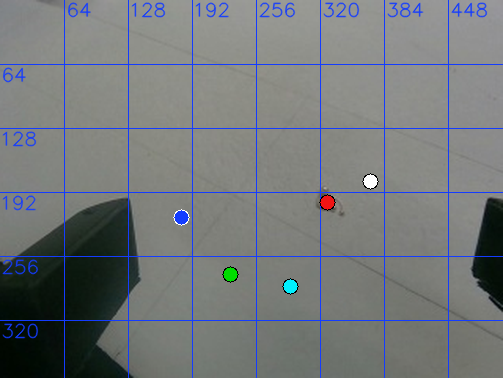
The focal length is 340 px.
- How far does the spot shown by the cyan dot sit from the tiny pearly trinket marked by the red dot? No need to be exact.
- Close to 0.05 m.
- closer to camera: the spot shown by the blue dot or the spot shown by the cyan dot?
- The nearer one is the spot shown by the cyan dot.
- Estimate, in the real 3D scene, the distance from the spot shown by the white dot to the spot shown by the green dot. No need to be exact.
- Best guess: 0.10 m.
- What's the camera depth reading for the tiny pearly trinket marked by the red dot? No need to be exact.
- Roughly 0.20 m.
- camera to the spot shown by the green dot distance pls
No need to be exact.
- 0.19 m or so.
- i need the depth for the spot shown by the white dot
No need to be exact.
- The depth is 0.20 m.
